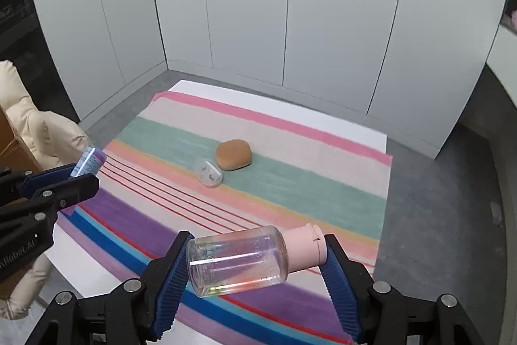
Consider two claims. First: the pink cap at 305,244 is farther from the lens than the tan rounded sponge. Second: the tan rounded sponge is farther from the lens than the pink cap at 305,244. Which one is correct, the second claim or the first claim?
the second claim
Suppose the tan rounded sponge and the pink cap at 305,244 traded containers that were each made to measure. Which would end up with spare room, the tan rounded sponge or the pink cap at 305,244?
the pink cap
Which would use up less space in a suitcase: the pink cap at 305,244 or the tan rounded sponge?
the pink cap
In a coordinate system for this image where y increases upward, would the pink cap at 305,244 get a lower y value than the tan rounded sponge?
yes
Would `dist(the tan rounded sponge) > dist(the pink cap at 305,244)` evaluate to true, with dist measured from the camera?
yes
